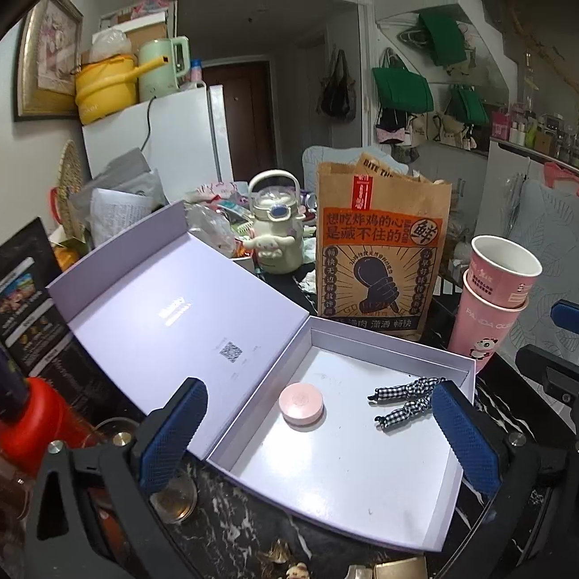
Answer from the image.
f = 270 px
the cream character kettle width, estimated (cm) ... 8.6
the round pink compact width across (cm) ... 4.9
